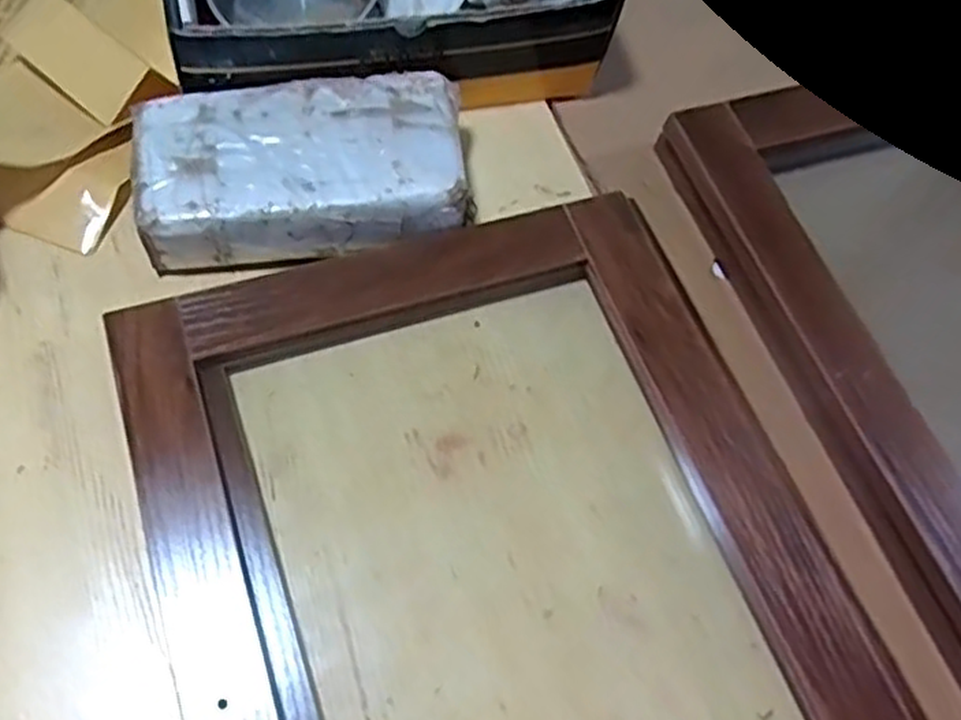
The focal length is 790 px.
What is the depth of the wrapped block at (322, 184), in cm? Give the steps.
Edge pixels: (131, 191), (463, 152)
Actual size ≈ 21.8 cm
Size in pixels = sqrt((463 - 131)^2 + (191 - 152)^2) = 334 px
Distance = focal length * actual size / size in pixels = 790 * 21.8 / 334 = 51.6 cm
